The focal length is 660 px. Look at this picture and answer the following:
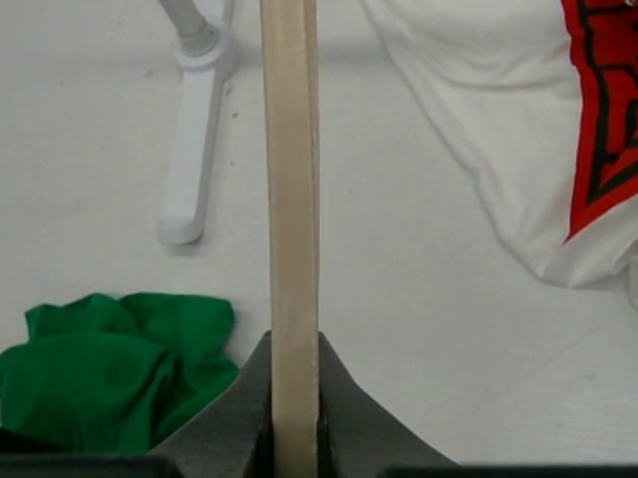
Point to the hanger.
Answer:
(290, 92)

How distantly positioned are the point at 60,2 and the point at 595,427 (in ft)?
2.093

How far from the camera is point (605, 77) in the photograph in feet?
1.496

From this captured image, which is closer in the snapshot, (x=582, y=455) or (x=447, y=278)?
(x=582, y=455)

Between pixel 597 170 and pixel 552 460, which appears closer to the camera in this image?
pixel 552 460

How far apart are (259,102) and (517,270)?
0.258 meters

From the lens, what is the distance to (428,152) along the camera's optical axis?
0.497 m

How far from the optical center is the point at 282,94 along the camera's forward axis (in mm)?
95

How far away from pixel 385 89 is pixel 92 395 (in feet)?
1.053

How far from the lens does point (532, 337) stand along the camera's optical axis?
42.5 cm

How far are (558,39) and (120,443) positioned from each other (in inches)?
16.56

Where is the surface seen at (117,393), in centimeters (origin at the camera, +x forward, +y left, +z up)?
(44.2, 13.8, -10.6)

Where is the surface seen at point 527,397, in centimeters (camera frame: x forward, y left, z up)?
(41.2, -13.1, -9.9)

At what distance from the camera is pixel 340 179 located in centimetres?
50.9

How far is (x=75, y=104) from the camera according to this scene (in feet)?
2.033

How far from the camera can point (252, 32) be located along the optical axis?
592mm

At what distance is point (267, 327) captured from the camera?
47.7 centimetres

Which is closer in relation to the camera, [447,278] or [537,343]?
[537,343]
